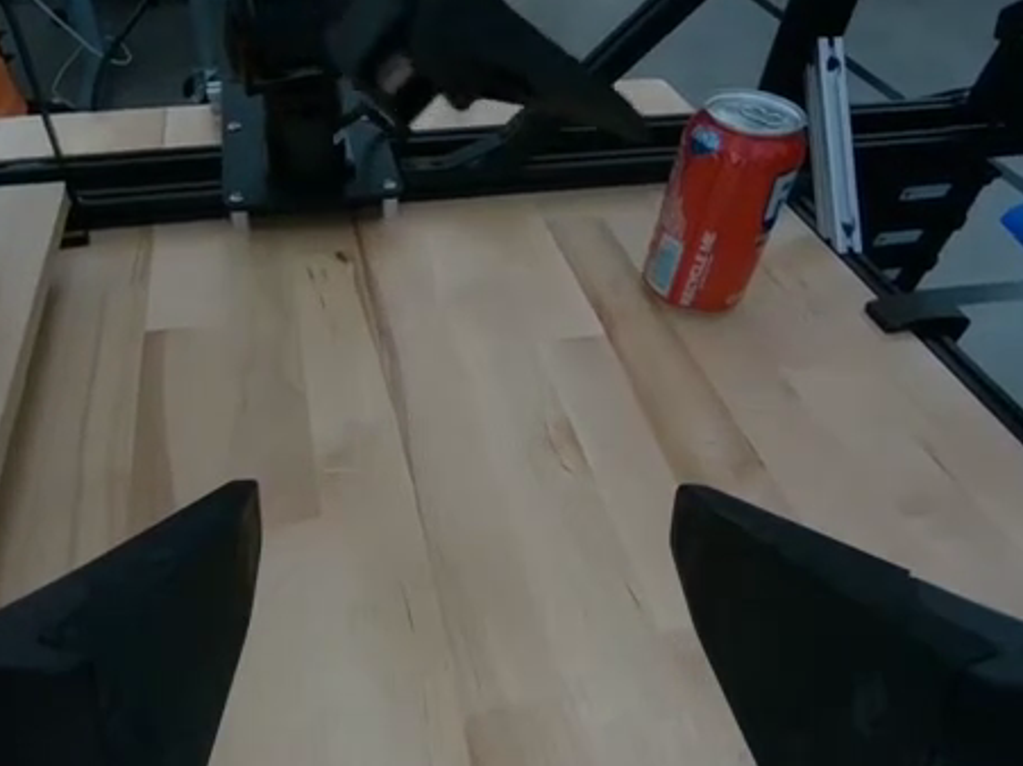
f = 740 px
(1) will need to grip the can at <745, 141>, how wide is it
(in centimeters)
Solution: 6.2
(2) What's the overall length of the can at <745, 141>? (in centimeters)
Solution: 12.7
